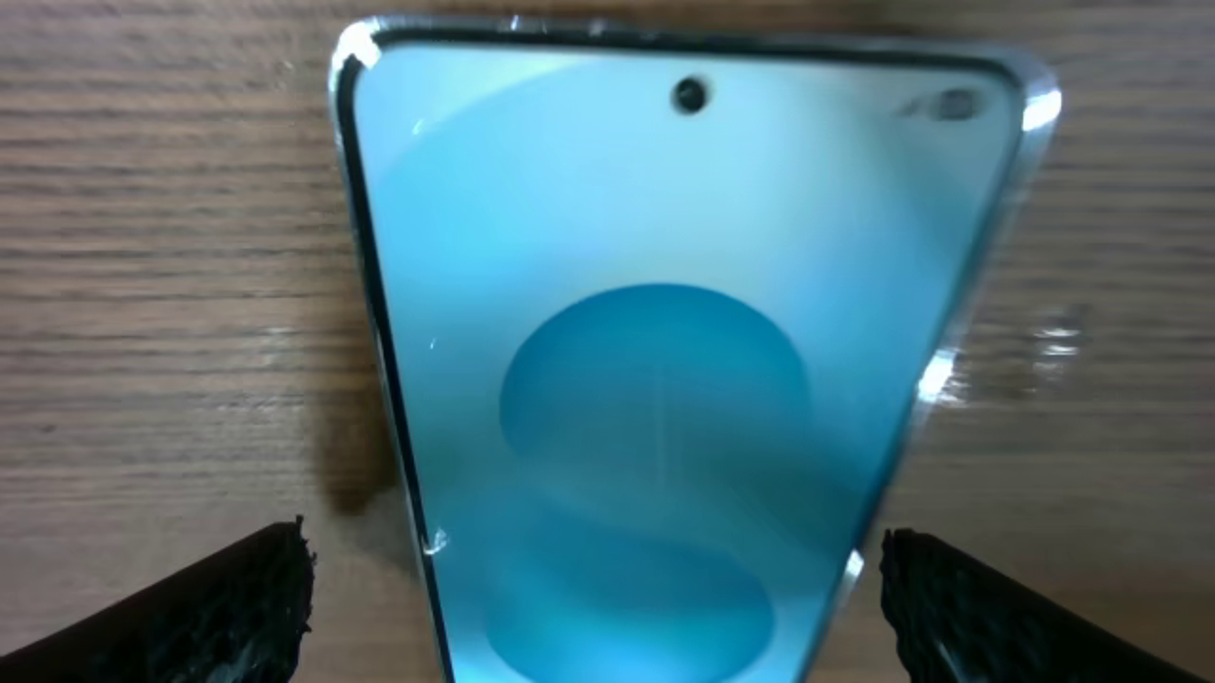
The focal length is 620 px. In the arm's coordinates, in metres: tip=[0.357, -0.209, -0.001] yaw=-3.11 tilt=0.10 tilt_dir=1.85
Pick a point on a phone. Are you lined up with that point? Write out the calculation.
Phone: at (676, 215)
Spot straight below the gripper: (602, 540)
Error right in the image ≈ 0.009 m
Error up in the image ≈ 0.054 m
Image right, in the arm's axes = (cos(yaw), sin(yaw)) = (cos(-3.11), sin(-3.11)) = (-1.000, -0.032)
Image up, in the arm's axes = (-sin(yaw), cos(yaw)) = (0.032, -1.000)
Move = error right × image right + error up × image up = 0.009 × (-1.000, -0.032) + 0.054 × (0.032, -1.000) = (-0.007, -0.054) m
Goal = tip + move = (0.357, -0.209) + (-0.007, -0.054) = (0.350, -0.263) m
Distance to move = √((-0.007)² + (-0.054)²) = 0.054 m
Lined up (within 0.02 m)? 0.054 ≥ 0.02, so no
